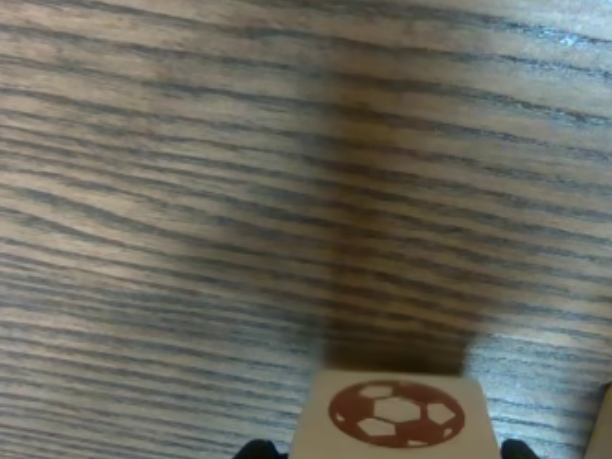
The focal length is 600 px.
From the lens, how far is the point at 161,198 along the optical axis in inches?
4.66

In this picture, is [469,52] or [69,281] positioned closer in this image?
[469,52]

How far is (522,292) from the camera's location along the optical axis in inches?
4.25

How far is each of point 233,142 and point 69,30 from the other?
3.5 cm

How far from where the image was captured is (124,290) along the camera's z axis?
12.5 cm

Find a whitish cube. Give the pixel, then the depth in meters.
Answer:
(397, 419), 0.092 meters

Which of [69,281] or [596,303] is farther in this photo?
[69,281]

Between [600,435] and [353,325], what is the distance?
0.170 ft

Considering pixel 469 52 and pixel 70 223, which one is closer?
pixel 469 52

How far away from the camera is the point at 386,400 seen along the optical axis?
98mm

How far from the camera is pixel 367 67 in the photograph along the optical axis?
10.4 cm

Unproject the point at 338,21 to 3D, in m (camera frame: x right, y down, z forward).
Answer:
(0.006, -0.035, 0.104)

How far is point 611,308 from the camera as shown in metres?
0.105

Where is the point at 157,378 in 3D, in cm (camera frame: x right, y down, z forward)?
(-3.1, 3.2, 12.9)

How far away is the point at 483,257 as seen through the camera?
0.108 meters

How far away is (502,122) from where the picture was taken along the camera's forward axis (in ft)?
0.334

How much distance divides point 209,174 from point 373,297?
0.039 m
